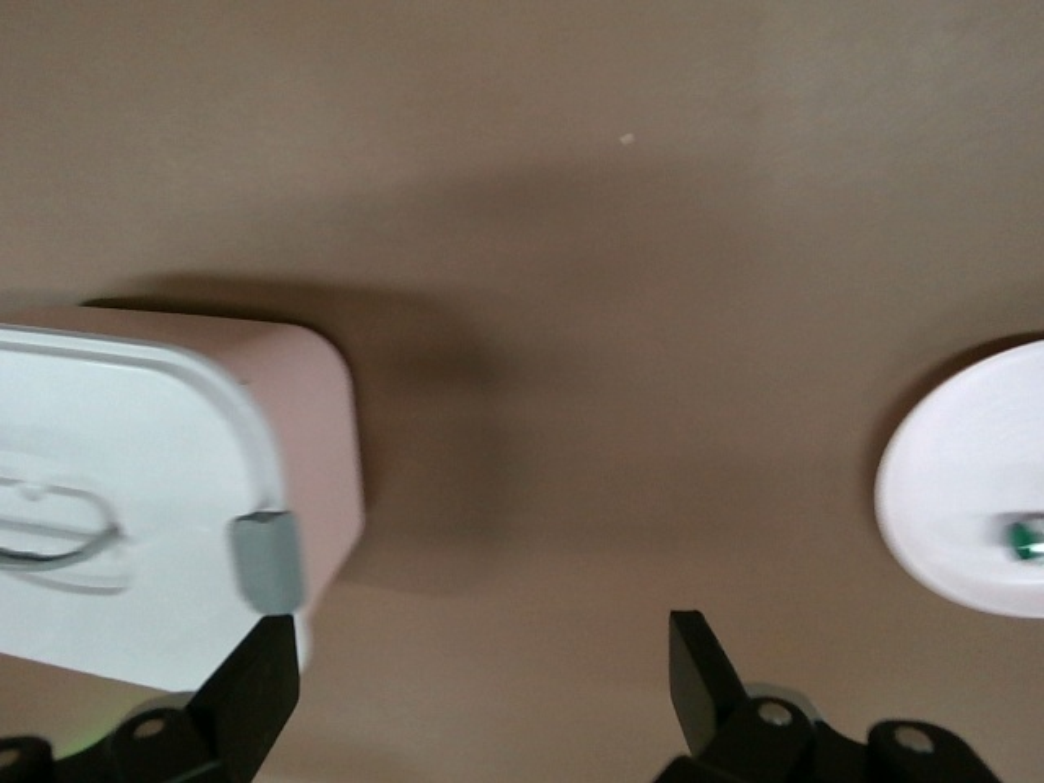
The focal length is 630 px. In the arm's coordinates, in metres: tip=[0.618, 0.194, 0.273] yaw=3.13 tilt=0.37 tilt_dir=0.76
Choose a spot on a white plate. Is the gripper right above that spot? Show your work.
White plate: at (963, 465)
Going straight down, the gripper lands at: (616, 337)
Offset right in the picture ≈ 0.218 m
Offset up in the picture ≈ -0.069 m
Picture right, in the arm's axes = (cos(yaw), sin(yaw)) = (cos(3.13), sin(3.13)) = (-1.000, 0.012)
Picture up, in the arm's axes = (-sin(yaw), cos(yaw)) = (-0.012, -1.000)
Move = offset right × picture right + offset up × picture up = 0.218 × (-1.000, 0.012) + (-0.069) × (-0.012, -1.000) = (-0.217, 0.072) m
New position = tip + move = (0.618, 0.194) + (-0.217, 0.072) = (0.401, 0.266) m
Distance to move = √((-0.217)² + 0.072²) = 0.229 m
Lined up (within 0.02 m)? 0.229 ≥ 0.02, so no
